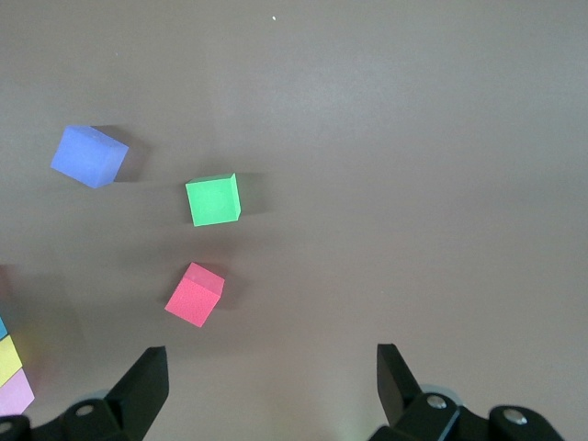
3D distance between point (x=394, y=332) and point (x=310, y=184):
30.3 centimetres
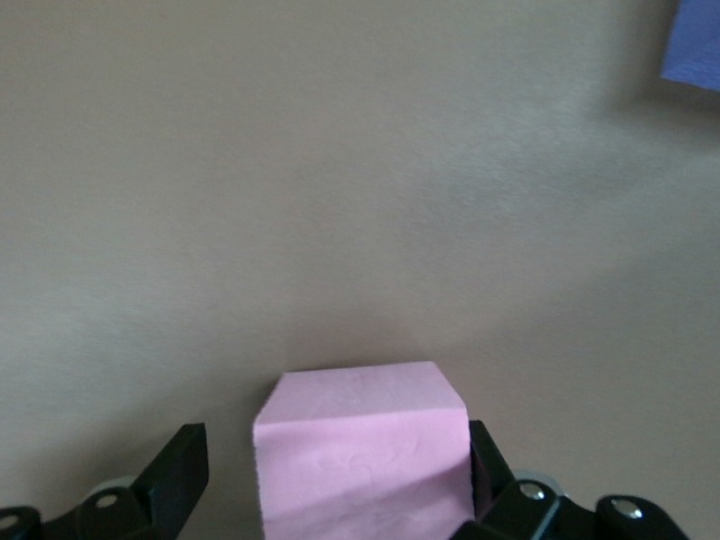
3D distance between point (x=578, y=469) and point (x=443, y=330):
8.4 centimetres
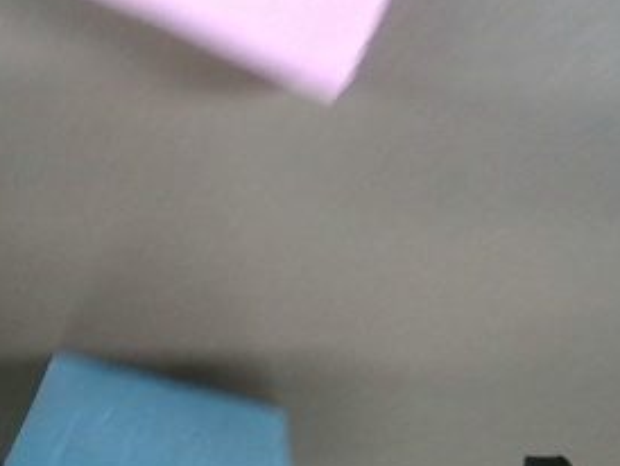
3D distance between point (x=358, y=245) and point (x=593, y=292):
6.5 centimetres
